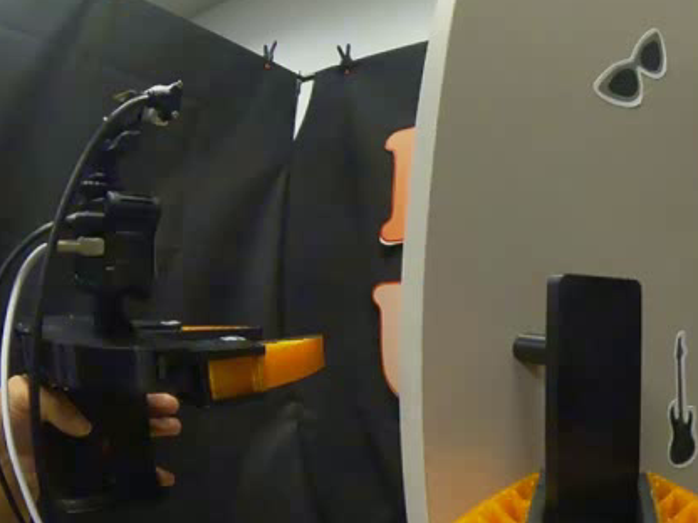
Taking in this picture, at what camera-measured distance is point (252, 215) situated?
2.887 ft

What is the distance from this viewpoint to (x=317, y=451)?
0.736 meters

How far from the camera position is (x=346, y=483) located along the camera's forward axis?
71.0 centimetres

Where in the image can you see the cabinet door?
[586,168]

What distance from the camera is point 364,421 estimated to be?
0.699 meters

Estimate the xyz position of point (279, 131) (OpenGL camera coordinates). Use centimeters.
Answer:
(-13.1, 24.2, -90.7)

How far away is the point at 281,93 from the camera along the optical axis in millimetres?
940

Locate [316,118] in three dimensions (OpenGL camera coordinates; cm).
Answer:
(-6.5, 25.7, -86.4)

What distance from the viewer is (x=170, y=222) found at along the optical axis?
3.136ft

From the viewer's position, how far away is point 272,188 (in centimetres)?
87.7

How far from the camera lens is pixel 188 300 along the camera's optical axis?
2.944ft
